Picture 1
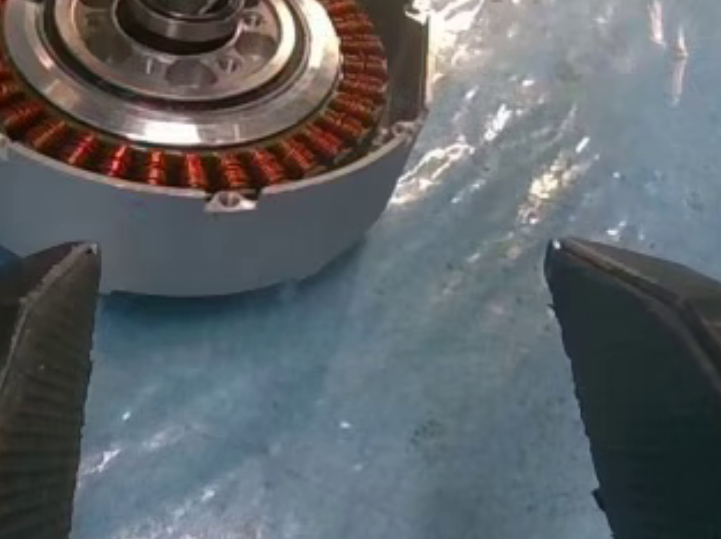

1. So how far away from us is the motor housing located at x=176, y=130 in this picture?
5.5 in
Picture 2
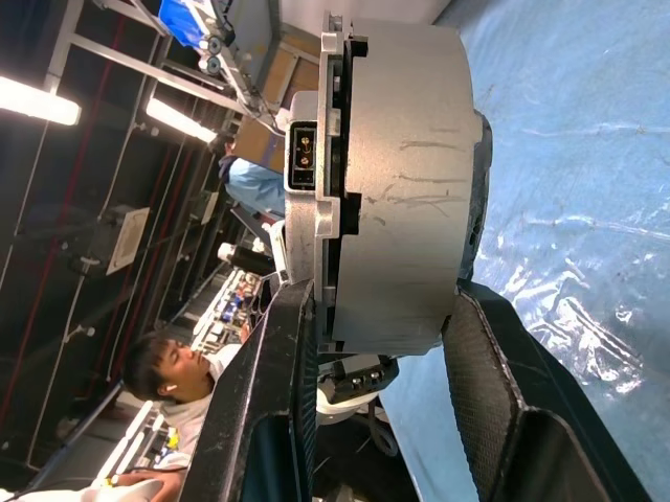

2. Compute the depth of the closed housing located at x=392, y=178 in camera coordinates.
3.3 in
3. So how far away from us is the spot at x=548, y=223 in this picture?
11.4 in
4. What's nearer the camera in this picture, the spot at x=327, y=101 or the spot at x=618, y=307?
the spot at x=327, y=101
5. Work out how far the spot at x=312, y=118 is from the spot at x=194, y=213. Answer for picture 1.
1.3 in
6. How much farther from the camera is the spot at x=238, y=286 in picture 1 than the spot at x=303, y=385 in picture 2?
2.9 in
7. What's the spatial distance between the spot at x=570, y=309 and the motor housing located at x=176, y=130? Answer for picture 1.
2.6 in
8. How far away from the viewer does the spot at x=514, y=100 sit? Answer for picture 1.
8.3 in
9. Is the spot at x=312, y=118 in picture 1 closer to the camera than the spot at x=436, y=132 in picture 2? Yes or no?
no
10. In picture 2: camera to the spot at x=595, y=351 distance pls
8.4 in
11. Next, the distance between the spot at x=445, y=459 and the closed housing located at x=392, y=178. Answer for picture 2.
11.1 in
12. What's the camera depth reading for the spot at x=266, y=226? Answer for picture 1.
5.3 in
